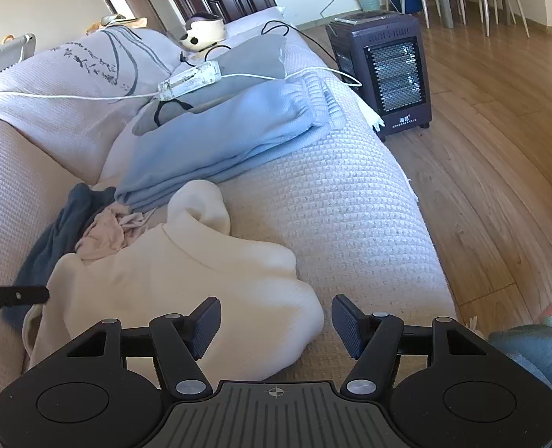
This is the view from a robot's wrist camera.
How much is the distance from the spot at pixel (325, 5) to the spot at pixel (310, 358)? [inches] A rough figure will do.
140

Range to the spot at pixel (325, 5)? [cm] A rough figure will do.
259

